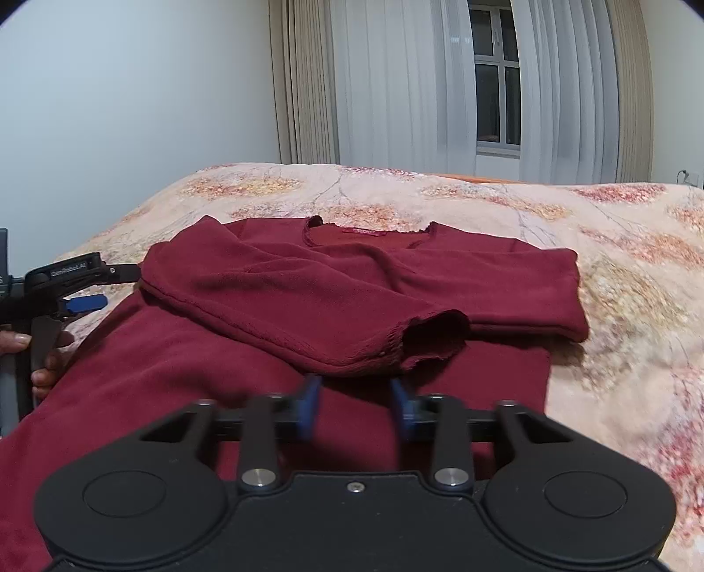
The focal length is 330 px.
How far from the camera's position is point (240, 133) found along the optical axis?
2.075m

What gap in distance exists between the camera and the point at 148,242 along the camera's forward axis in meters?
0.420

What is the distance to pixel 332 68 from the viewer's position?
2.192 m

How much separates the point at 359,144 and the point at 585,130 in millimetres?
1862

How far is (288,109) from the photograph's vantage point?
95.20 inches

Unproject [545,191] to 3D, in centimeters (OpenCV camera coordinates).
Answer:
(40.9, -24.2, 60.1)

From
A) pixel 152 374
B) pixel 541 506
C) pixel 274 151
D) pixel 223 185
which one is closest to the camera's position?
pixel 541 506

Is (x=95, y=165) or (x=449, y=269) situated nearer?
(x=449, y=269)

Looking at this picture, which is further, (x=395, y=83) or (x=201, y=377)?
(x=395, y=83)

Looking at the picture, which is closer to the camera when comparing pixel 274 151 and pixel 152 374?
pixel 152 374

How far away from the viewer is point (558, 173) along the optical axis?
2.076 meters

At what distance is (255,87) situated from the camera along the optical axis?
210.7cm

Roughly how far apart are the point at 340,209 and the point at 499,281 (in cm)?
31.0

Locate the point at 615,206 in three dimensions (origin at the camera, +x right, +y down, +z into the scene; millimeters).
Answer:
(528, -197, 498)

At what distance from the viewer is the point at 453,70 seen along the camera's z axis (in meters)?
1.968

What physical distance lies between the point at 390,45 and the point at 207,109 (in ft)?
4.804

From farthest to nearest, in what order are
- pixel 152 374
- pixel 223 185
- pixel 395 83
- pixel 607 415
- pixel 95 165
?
pixel 395 83
pixel 95 165
pixel 223 185
pixel 152 374
pixel 607 415

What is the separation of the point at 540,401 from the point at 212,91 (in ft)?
7.758

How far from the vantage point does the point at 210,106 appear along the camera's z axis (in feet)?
5.658

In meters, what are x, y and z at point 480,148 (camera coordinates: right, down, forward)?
(1.036, -1.303, 2.426)

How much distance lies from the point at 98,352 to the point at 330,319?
20.1 cm

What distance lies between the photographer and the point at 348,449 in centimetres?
13.0

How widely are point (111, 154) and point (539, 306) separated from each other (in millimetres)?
1784
